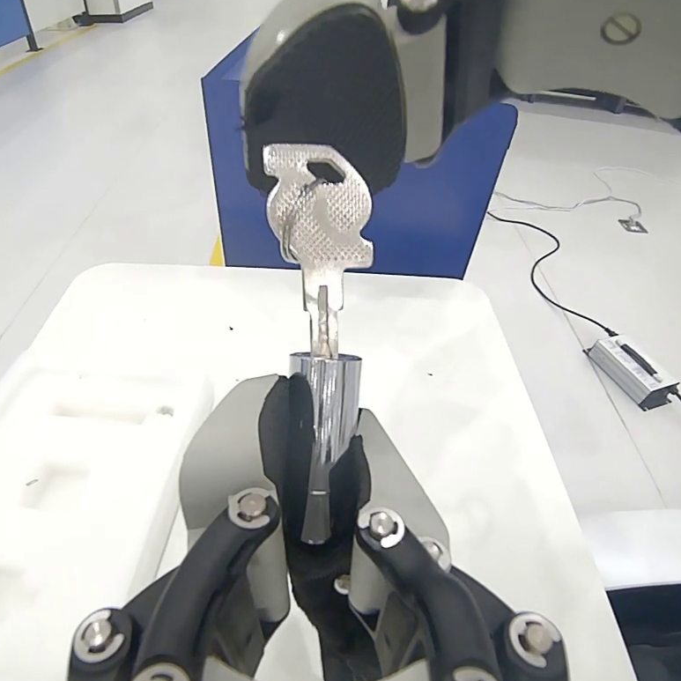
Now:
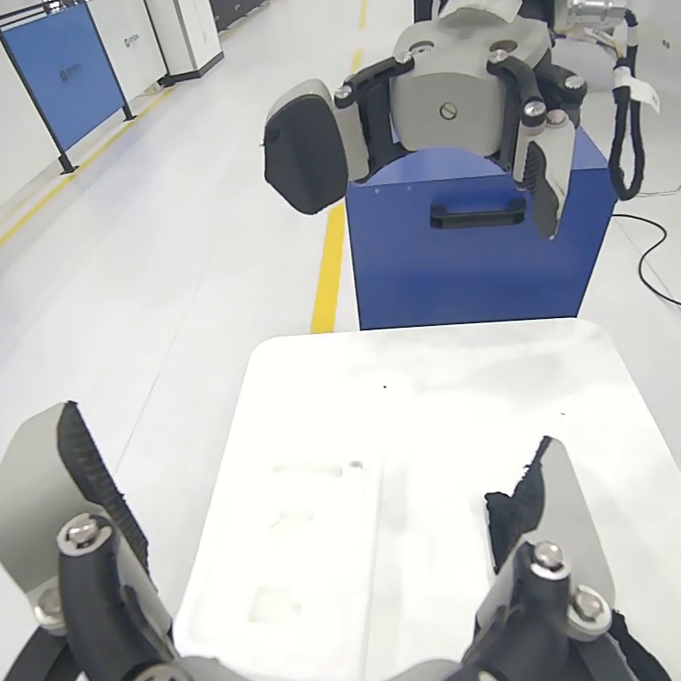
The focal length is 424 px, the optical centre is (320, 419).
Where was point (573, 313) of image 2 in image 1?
[458, 275]
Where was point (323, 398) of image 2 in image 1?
[152, 335]
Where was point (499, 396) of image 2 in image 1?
[363, 349]
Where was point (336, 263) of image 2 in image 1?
hidden
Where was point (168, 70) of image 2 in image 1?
[87, 8]
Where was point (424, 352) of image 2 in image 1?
[286, 296]
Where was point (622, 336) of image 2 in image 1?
[511, 333]
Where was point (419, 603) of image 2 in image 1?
hidden
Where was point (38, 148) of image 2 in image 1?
out of view
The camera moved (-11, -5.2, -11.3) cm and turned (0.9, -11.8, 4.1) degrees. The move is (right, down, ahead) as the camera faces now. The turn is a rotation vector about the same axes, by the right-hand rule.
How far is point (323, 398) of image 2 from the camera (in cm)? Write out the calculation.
Match in image 1: (152, 335)
Lens distortion: small
Without the rotation = (152, 335) rotated by (-0.9, 11.8, -4.1) degrees = (242, 355)
Shift in x = 242 - 323 = -81 px
Pixels from centre = 242 - 320 = -78 px
Depth = (focal length * move right - pixels from centre * move ahead) / shift = (424 * (-11) - (-78) * (-11.3)) / (-81) = (-4664 - 881.4) / (-81) = -5545.4 / (-81) = 68.5 cm
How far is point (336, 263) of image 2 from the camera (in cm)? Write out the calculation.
Match in image 1: hidden, so can't triangulate
Depth by eye: about 204.8 cm
